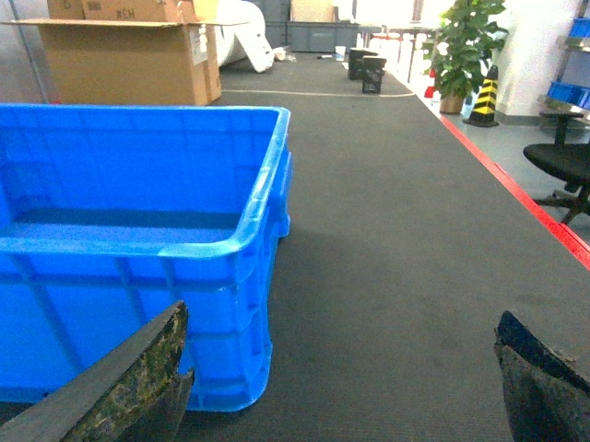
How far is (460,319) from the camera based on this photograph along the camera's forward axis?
394 mm

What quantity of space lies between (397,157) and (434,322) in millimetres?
513

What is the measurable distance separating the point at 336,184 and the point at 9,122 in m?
0.501

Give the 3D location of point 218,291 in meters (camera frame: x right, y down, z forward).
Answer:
(-0.052, 0.039, 0.227)

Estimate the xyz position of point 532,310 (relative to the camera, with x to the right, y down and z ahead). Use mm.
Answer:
(254, 92, 408)

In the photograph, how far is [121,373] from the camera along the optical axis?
0.069 metres

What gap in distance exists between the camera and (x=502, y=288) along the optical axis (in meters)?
0.439

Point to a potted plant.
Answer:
(462, 47)

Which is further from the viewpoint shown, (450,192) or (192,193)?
(450,192)

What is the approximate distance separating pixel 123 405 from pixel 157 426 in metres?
0.015

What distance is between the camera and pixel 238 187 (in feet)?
1.715

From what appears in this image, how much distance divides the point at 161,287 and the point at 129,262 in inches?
0.95

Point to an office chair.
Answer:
(562, 161)

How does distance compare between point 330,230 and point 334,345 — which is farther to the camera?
point 330,230

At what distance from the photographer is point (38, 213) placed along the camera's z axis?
54.5 cm

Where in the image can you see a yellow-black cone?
(485,91)

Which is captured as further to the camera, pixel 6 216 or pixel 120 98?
pixel 120 98

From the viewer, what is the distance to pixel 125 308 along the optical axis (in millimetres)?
236

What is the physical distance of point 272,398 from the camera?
1.021 feet

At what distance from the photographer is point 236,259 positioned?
21.8 cm
